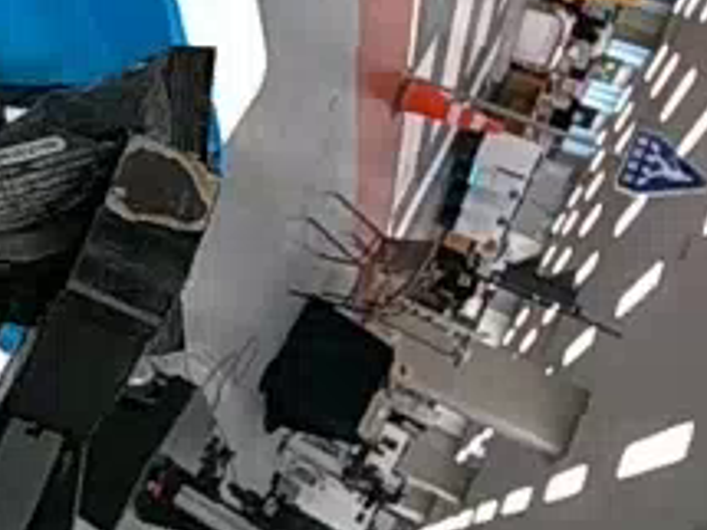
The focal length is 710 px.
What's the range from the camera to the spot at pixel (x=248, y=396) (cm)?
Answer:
461.0 cm
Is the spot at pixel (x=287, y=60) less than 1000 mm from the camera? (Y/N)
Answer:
N
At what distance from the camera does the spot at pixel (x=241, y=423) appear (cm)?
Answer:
466.5 cm
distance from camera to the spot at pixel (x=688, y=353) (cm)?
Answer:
527.9 cm
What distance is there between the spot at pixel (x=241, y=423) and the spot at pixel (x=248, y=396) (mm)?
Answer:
198 mm
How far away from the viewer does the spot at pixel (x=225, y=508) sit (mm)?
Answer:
2429 mm
